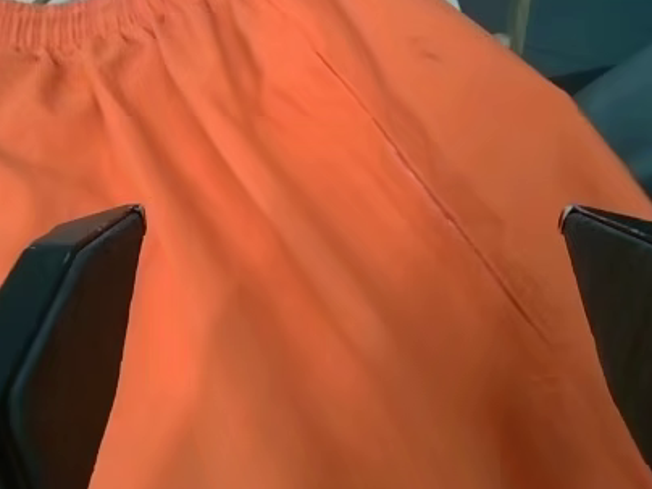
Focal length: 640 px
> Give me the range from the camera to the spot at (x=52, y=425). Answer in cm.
Around 6.8cm
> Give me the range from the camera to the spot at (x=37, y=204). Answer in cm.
Around 19.9cm
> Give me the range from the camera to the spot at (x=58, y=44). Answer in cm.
Around 24.1cm
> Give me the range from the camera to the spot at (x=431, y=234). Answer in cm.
Around 17.9cm
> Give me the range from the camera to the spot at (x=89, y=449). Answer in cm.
Around 7.9cm
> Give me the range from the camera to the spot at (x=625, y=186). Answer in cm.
Around 15.6cm
